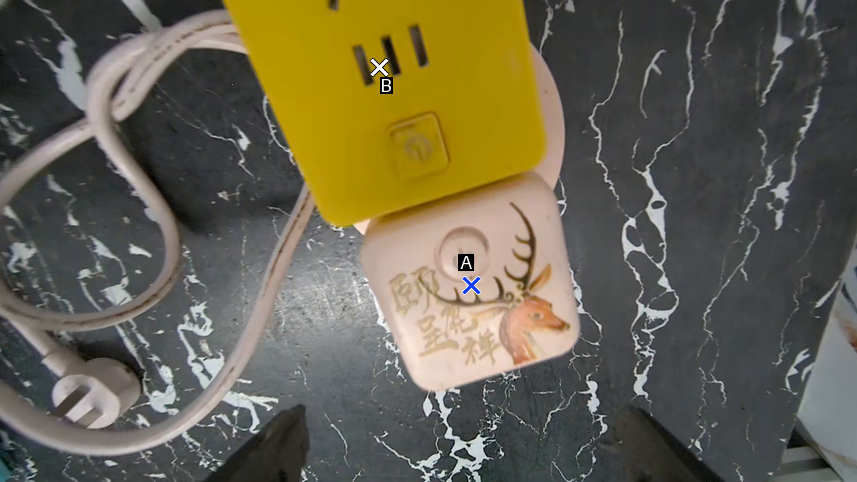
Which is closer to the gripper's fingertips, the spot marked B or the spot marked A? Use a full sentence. Among the spot marked B and the spot marked A, the end effector's fingertips are closer to the spot marked A.
